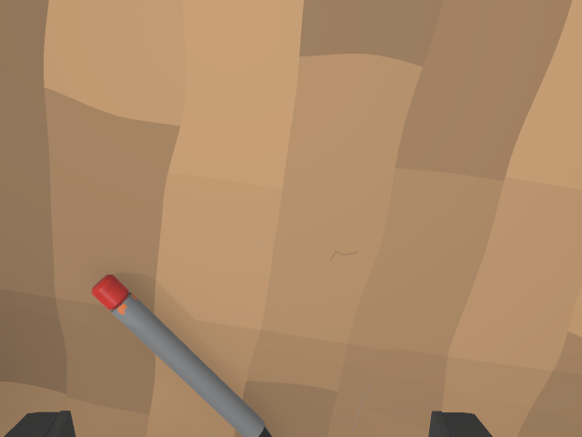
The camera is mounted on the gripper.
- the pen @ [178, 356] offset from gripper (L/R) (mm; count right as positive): -25
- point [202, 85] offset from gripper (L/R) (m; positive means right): -0.014
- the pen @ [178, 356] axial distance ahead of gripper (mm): 36
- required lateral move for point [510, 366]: right
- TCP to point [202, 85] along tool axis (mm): 44
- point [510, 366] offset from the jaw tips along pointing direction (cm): 4.0
